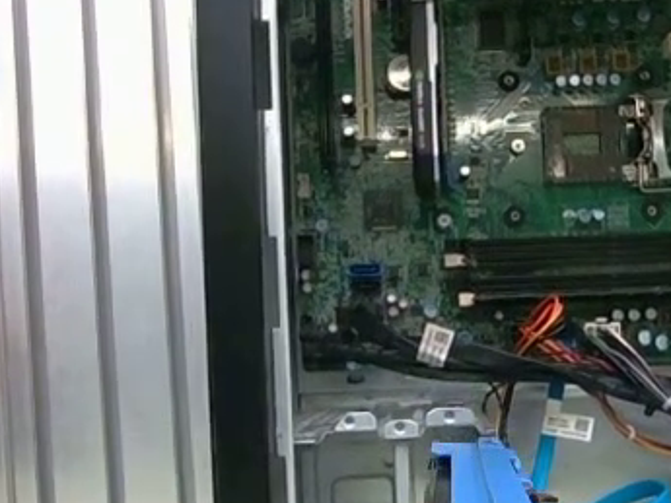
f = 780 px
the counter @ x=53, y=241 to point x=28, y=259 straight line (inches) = 0.7
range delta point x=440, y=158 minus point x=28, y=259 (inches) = -4.2
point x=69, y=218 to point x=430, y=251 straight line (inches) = 8.2
